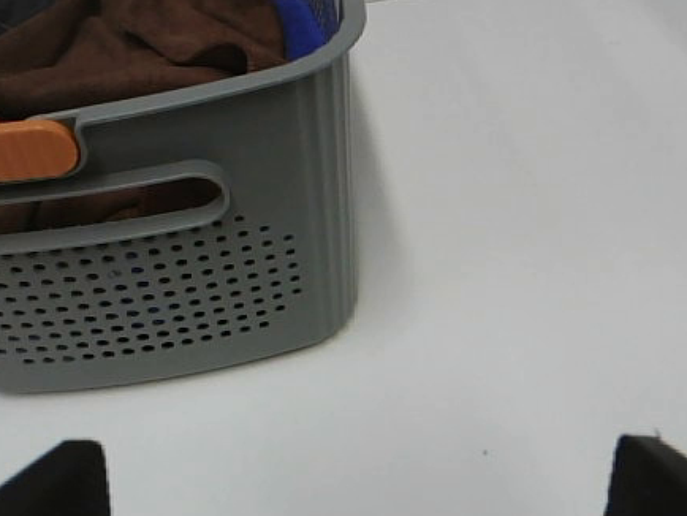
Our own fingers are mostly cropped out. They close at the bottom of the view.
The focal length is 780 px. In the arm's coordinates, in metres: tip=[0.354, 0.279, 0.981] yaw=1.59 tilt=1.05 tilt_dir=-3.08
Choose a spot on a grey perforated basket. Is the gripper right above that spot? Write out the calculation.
Grey perforated basket: at (171, 282)
Spot straight below the gripper: below the image
Offset right in the image ~ -0.096 m
Offset up in the image ~ 0.189 m
Image right, in the arm's axes = (cos(yaw), sin(yaw)) = (cos(1.59), sin(1.59)) = (-0.019, 1.000)
Image up, in the arm's axes = (-sin(yaw), cos(yaw)) = (-1.000, -0.019)
Move = offset right * image right + offset up * image up = -0.096 * (-0.019, 1.000) + 0.189 * (-1.000, -0.019) = (-0.187, -0.100) m
Goal = tip + move = (0.354, 0.279) + (-0.187, -0.100) = (0.167, 0.179) m
Distance to move = sqrt((-0.187)**2 + (-0.100)**2) = 0.212 m
Lined up (within 0.02 m)? 0.212 >= 0.02, so no
